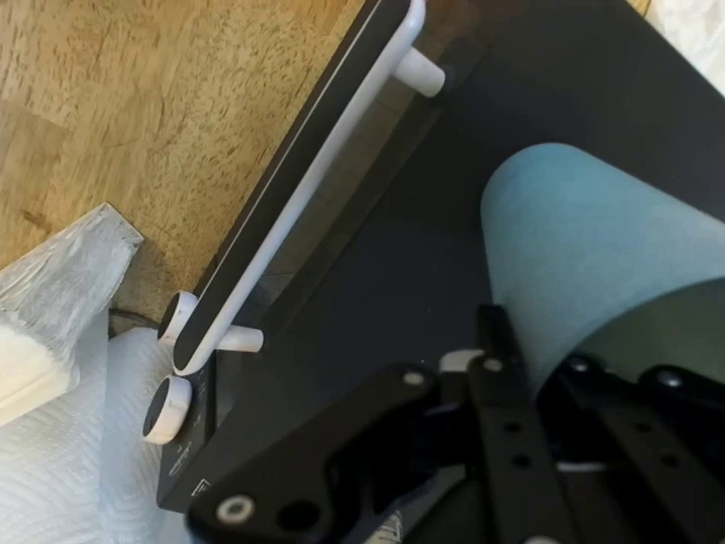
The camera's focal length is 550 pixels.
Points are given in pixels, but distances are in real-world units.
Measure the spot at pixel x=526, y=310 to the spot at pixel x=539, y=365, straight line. 1.9 centimeters
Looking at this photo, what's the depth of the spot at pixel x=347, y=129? 21.4 centimeters
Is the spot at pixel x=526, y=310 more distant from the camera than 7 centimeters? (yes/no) yes
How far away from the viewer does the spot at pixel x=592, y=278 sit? 12.5 centimeters
